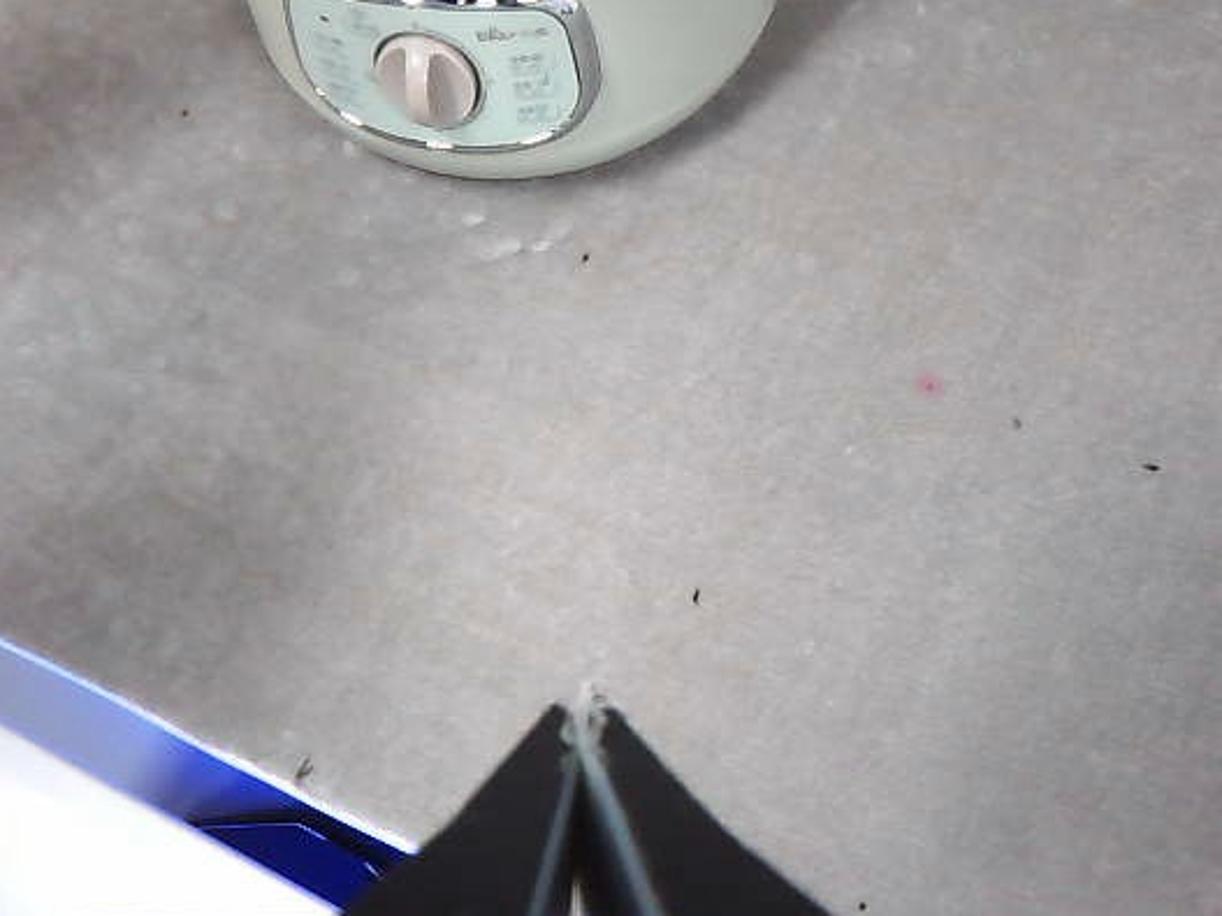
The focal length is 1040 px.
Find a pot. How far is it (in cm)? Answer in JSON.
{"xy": [502, 70], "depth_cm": 39.0}
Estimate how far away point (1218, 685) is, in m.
0.379
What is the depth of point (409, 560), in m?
0.418
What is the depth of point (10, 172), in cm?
50.0
